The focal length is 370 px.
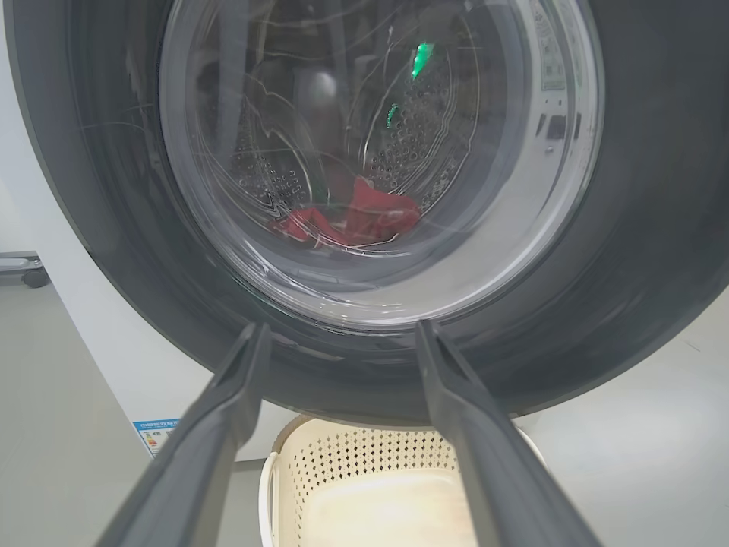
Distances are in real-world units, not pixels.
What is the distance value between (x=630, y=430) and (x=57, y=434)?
84.7 centimetres

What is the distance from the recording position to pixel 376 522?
1.464ft

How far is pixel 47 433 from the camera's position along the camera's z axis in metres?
0.52

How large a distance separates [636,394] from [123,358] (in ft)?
2.38

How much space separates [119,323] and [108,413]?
34.3 cm

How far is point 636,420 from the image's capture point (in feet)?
1.90

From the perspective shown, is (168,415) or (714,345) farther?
(714,345)

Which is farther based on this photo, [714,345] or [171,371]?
[714,345]

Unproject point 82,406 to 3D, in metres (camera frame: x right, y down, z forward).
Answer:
(-0.451, 0.214, 0.561)

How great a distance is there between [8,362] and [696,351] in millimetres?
1245

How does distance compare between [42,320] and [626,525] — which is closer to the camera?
[626,525]

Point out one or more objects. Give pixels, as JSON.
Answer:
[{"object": "clothes", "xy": [359, 216]}]

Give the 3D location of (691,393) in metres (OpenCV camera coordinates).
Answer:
(0.521, 0.191, 0.621)

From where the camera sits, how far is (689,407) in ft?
1.97

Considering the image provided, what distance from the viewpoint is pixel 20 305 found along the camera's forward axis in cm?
72.5

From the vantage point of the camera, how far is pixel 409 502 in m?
0.48

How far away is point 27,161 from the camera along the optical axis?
23.5cm

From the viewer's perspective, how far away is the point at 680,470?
516 millimetres
